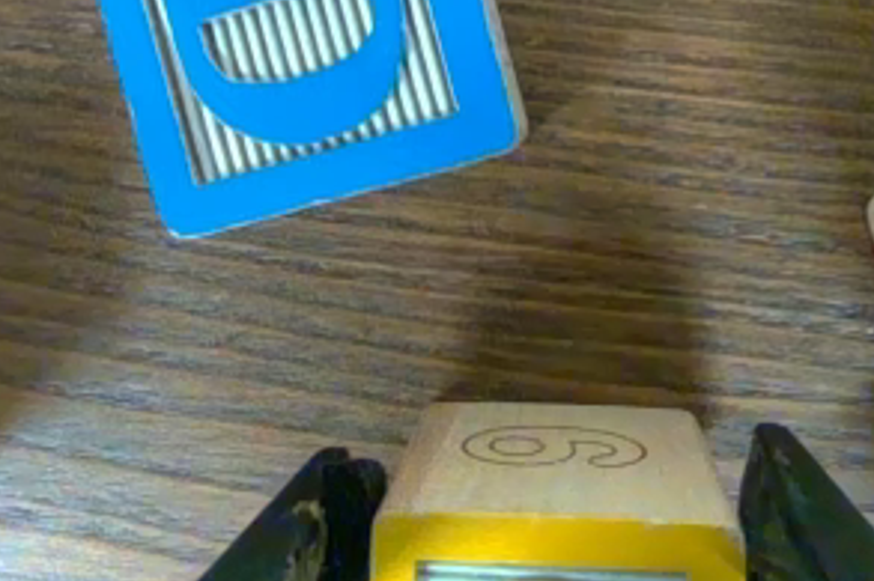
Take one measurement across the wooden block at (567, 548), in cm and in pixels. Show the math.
Real size: about 2.8 cm
Opposite edges: (374, 548), (741, 548)
Size in pixels = 741 - 374 = 367 px
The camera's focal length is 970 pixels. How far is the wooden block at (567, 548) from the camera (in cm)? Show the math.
Depth = focal length * real size / size in pixels = 970 * 2.8 / 367 = 7.4 cm
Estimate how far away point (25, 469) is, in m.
0.114
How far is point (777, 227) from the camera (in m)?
0.109
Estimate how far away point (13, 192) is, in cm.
11.3
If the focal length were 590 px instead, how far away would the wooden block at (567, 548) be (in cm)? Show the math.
Depth = focal length * real size / size in pixels = 590 * 2.8 / 367 = 4.5 cm
